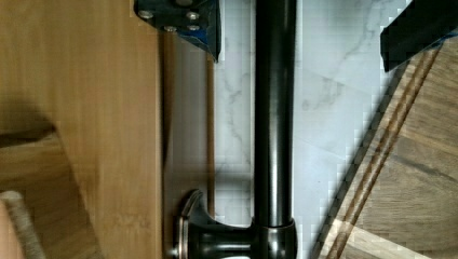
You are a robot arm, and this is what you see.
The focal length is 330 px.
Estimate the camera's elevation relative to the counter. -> The lens's height over the counter is 10.2 inches.
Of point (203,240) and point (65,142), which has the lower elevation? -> Of point (203,240) and point (65,142), point (203,240) is lower.
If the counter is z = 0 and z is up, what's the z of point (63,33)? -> Point (63,33) is 4.9 inches above the counter.
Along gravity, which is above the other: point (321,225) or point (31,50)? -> The one that's higher is point (31,50).
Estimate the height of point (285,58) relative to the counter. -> Measured up from the counter, point (285,58) is at 3.1 inches.
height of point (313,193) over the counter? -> Point (313,193) is 0.0 inches above the counter.
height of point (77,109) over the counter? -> Measured up from the counter, point (77,109) is at 5.0 inches.
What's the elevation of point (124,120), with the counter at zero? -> Measured up from the counter, point (124,120) is at 5.0 inches.
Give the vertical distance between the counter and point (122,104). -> Measured up from the counter, point (122,104) is at 5.0 inches.
